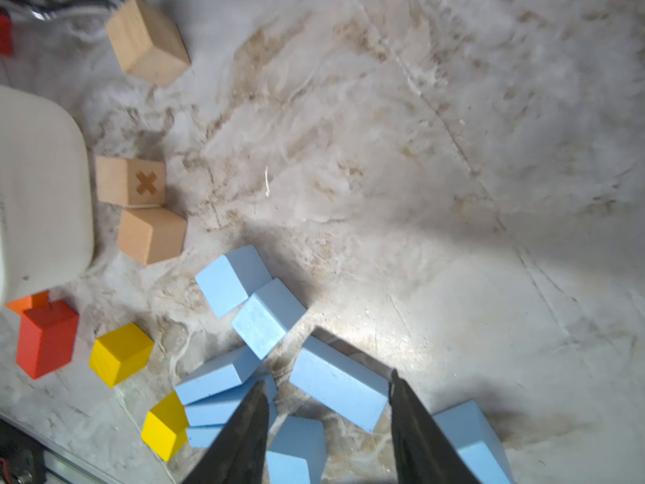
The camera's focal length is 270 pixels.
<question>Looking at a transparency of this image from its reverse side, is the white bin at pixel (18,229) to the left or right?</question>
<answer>right</answer>
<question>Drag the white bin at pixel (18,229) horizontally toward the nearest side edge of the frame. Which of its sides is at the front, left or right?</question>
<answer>left</answer>
